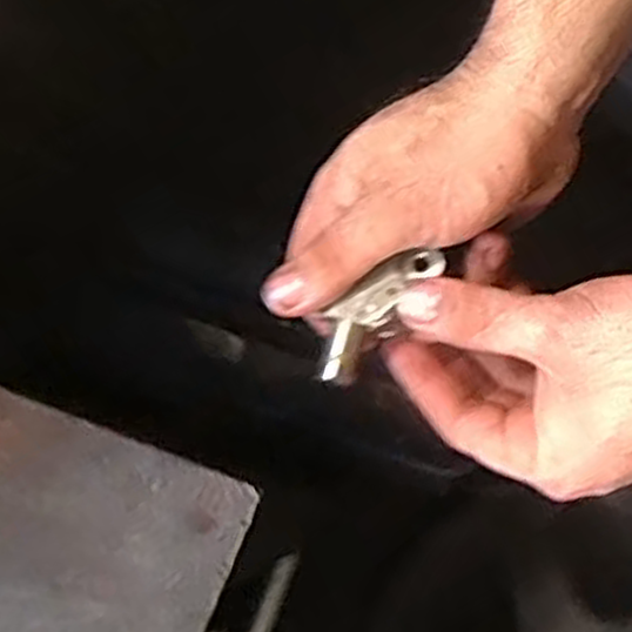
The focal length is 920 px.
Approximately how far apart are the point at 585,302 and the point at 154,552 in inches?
7.84

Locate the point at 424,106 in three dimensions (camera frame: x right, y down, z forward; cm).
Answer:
(3.8, -7.3, 31.2)

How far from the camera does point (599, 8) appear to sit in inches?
11.58

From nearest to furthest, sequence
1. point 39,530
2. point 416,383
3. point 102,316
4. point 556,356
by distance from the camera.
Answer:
point 556,356, point 416,383, point 39,530, point 102,316

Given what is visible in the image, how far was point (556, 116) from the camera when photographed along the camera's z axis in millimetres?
310

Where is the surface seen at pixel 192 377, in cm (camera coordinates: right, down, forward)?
(-14.0, 6.9, 108.8)

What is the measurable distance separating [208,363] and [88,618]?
2.367 ft

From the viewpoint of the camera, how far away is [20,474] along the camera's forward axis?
38.9 cm

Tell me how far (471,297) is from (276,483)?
2.571 ft

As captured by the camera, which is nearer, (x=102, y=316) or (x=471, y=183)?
(x=471, y=183)

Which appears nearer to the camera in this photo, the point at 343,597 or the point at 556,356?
the point at 556,356

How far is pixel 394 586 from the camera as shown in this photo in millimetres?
1178

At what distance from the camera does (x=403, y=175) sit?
1.014 feet

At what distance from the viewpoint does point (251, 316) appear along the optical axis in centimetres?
110.9

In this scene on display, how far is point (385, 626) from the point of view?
1.149 metres

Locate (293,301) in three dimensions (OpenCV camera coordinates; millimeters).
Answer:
(-7, -6, 333)

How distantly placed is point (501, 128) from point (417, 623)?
3.109 feet

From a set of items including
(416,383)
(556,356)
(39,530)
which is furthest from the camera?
(39,530)

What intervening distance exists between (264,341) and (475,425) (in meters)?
0.776

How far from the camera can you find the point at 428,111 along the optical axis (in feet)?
1.020

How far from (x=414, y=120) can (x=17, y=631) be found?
248mm

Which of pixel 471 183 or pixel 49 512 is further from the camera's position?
pixel 49 512

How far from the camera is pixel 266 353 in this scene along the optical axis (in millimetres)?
1092
